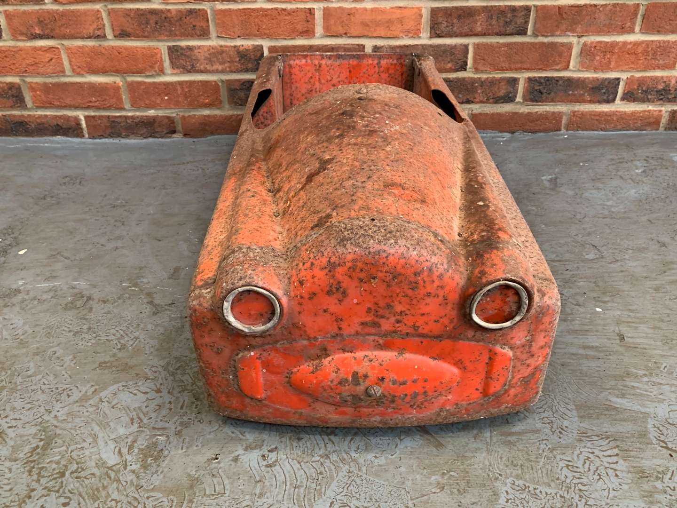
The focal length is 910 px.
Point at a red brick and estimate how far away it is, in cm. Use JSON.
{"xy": [266, 22], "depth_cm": 199.9}
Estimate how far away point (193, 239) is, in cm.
172.5
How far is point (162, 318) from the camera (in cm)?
152.7
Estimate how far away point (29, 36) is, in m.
2.032
